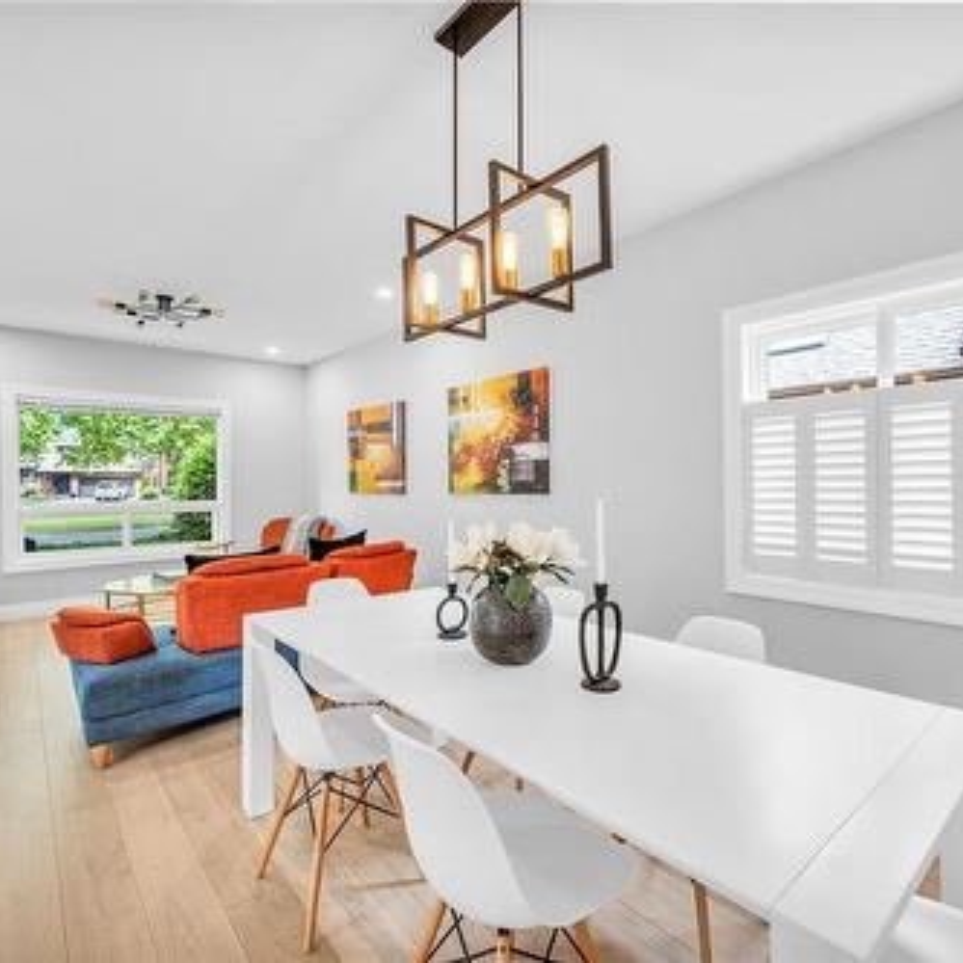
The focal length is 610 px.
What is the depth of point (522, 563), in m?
1.648
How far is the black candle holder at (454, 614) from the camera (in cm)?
209.1
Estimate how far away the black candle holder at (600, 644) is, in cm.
148.4
